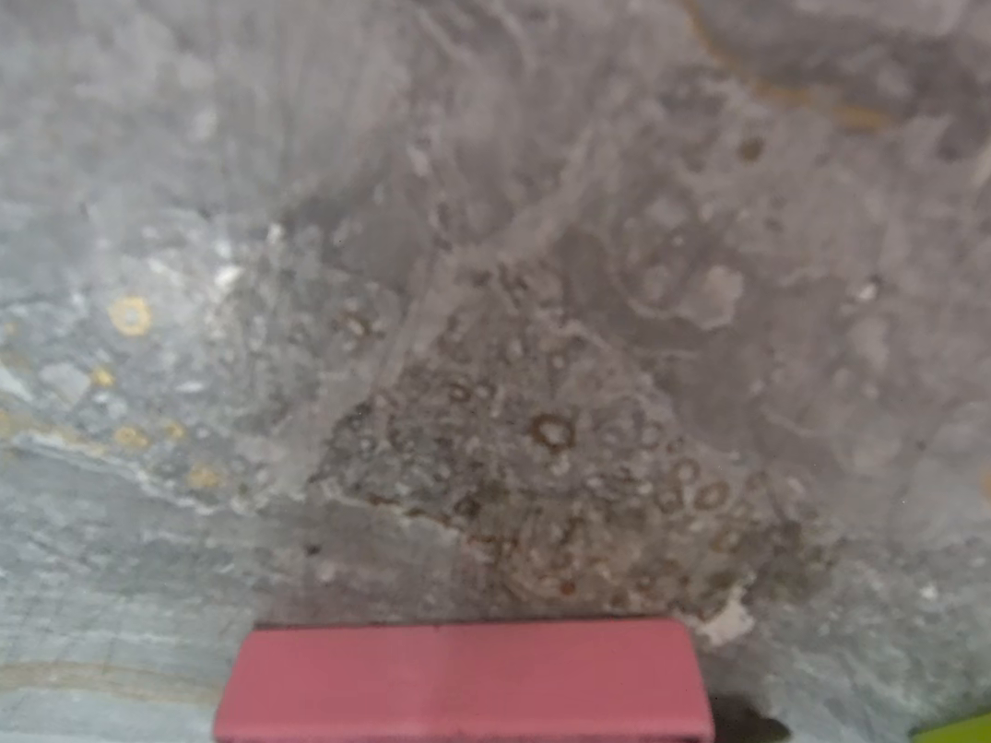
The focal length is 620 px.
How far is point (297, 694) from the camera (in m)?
0.077
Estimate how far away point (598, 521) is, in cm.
7.3
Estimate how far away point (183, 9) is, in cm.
4.7
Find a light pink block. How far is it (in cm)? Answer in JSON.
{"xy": [428, 733], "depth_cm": 7.2}
